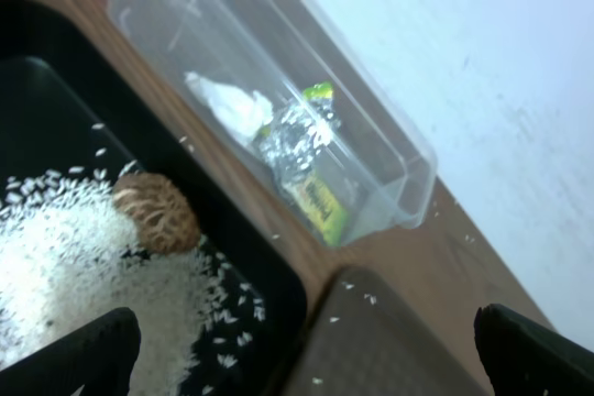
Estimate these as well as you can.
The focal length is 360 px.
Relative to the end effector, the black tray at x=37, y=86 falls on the left.
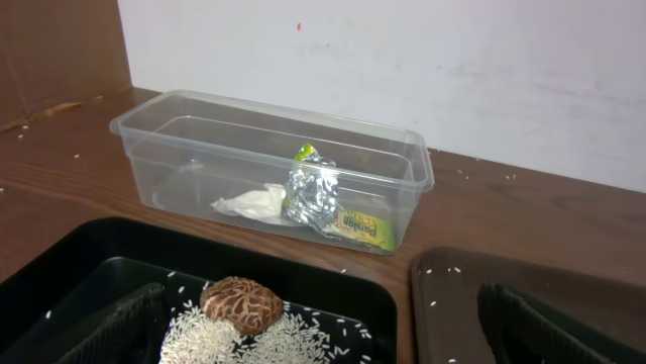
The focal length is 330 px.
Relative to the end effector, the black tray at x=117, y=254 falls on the left.
